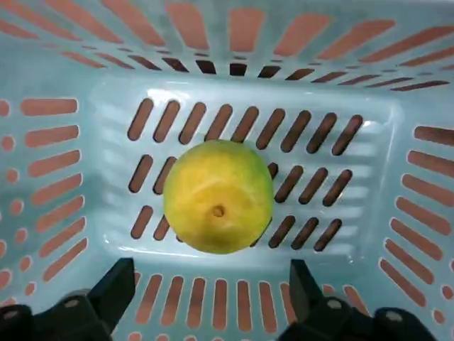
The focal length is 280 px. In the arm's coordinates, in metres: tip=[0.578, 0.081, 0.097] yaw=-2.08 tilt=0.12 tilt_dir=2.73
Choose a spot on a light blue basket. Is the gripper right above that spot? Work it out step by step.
Light blue basket: at (67, 50)
Where the gripper would land: (216, 238)
Gap right in the picture ≈ -0.077 m
Gap up in the picture ≈ 0.117 m
Picture right, in the arm's axes = (cos(yaw), sin(yaw)) = (cos(-2.08), sin(-2.08)) = (-0.487, -0.873)
Picture up, in the arm's axes = (-sin(yaw), cos(yaw)) = (0.873, -0.487)
Move = gap right · picture right + gap up · picture up = -0.077 · (-0.487, -0.873) + 0.117 · (0.873, -0.487) = (0.140, 0.010) m
New position = tip + move = (0.578, 0.081) + (0.140, 0.010) = (0.718, 0.091) m
Length of the move = √(0.140² + 0.010²) = 0.140 m
Lined up (within 0.02 m)? 0.140 ≥ 0.02, so no
